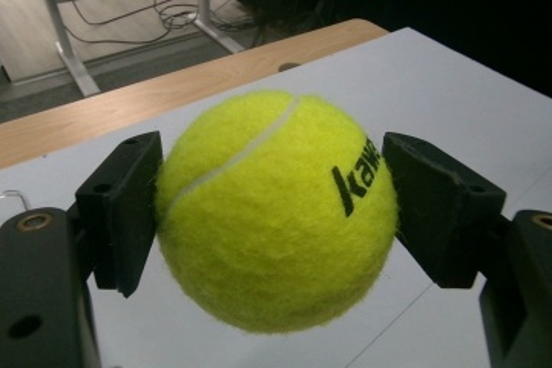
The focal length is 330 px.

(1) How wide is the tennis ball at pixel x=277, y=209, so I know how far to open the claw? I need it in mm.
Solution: ~66 millimetres
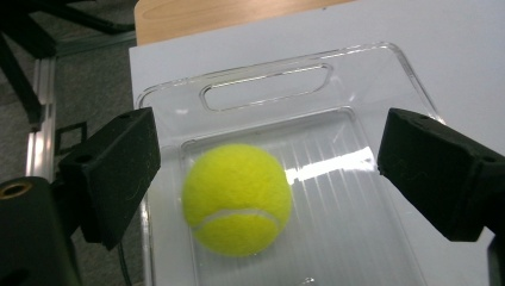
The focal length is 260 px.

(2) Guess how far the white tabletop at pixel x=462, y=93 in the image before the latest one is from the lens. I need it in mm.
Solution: ~460 millimetres
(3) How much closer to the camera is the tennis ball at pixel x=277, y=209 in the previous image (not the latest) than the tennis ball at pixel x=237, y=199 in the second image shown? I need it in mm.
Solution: 62 millimetres
